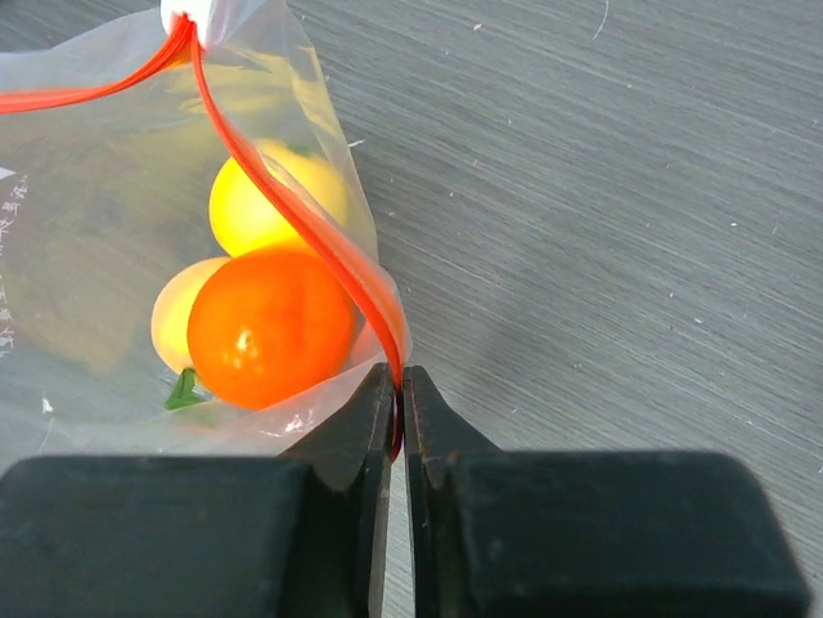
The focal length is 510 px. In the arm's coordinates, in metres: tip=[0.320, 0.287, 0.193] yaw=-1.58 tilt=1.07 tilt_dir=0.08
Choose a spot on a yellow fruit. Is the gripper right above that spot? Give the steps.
Yellow fruit: pixel (247, 224)
Where the gripper would land: (446, 394)
Offset right in the image ≈ -0.086 m
Offset up in the image ≈ 0.078 m
Image right, in the arm's axes = (cos(yaw), sin(yaw)) = (cos(-1.58), sin(-1.58)) = (-0.009, -1.000)
Image up, in the arm's axes = (-sin(yaw), cos(yaw)) = (1.000, -0.009)
Move = offset right * image right + offset up * image up = -0.086 * (-0.009, -1.000) + 0.078 * (1.000, -0.009) = (0.079, 0.085) m
Goal = tip + move = (0.320, 0.287) + (0.079, 0.085) = (0.399, 0.372) m
Length of the move = sqrt(0.079^2 + 0.085^2) = 0.116 m
Lined up (within 0.02 m)? 0.116 >= 0.02, so no
